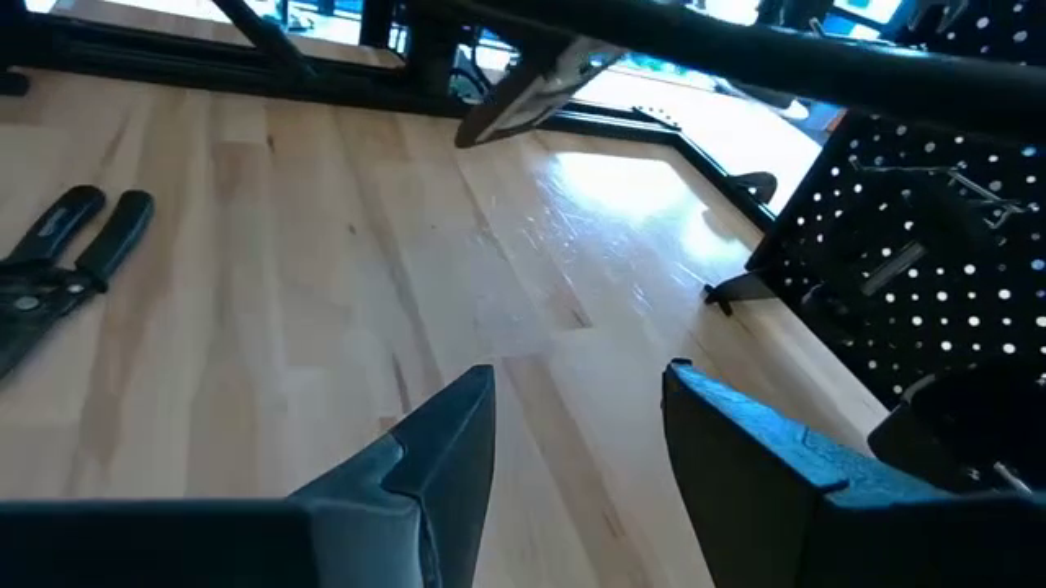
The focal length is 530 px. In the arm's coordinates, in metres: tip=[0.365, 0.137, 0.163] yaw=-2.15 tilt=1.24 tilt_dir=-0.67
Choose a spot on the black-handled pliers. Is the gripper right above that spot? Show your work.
Black-handled pliers: pixel (44, 291)
Spot straight below the gripper: below the picture
Error right in the picture: about -0.238 m
Error up in the picture: about 0.143 m
Picture right, in the arm's axes = (cos(yaw), sin(yaw)) = (cos(-2.15), sin(-2.15)) = (-0.547, -0.837)
Picture up, in the arm's axes = (-sin(yaw), cos(yaw)) = (0.837, -0.547)
Move = error right * picture right + error up * picture up = -0.238 * (-0.547, -0.837) + 0.143 * (0.837, -0.547) = (0.250, 0.121) m
Goal = tip + move = (0.365, 0.137) + (0.250, 0.121) = (0.615, 0.258) m
Distance to move = sqrt(0.250^2 + 0.121^2) = 0.278 m
Lined up (within 0.02 m)? 0.278 >= 0.02, so no
